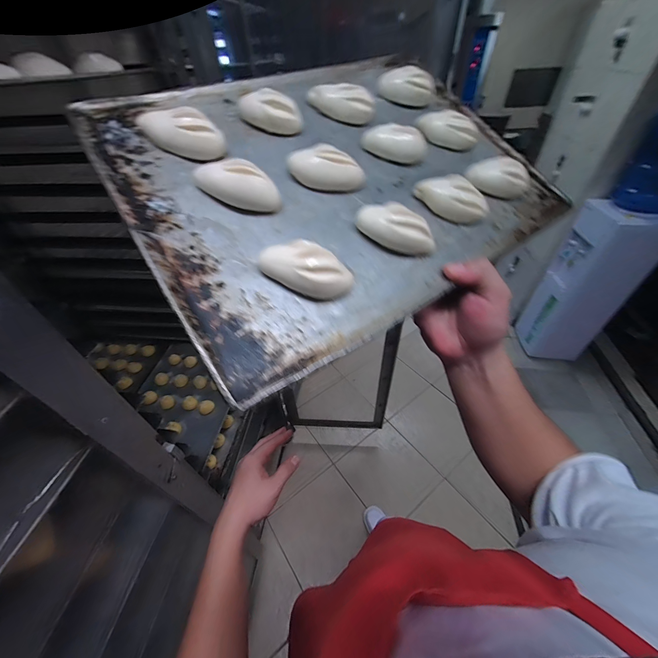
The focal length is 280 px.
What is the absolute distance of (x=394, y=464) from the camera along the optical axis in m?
1.50

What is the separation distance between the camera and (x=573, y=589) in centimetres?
19.0

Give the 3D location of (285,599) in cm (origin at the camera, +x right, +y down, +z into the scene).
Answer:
(-17.4, 109.0, 113.4)

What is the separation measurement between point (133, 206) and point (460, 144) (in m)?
0.37

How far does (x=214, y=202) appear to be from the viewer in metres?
0.25

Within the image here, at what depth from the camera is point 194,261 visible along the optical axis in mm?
224

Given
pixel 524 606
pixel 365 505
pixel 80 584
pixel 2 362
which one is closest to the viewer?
pixel 524 606

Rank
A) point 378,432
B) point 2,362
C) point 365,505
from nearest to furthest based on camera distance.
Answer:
point 2,362, point 365,505, point 378,432

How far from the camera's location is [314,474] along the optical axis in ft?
4.76

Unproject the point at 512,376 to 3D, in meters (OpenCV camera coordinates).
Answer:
(0.199, 0.051, 0.305)

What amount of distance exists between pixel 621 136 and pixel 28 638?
8.004 ft

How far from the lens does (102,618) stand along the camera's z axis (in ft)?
1.66

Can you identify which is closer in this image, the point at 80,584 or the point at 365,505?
the point at 80,584

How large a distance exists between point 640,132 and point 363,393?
5.931ft

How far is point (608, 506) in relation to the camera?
0.24 meters

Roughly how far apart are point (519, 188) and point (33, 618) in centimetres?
89.8

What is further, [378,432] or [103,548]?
[378,432]

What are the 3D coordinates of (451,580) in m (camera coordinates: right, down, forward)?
(0.104, 0.214, 0.239)

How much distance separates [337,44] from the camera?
526 mm

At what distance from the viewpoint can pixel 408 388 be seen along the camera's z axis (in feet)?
5.45

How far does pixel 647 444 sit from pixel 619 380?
0.43 m

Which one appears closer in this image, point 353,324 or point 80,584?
point 353,324

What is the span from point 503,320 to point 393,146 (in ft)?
0.72
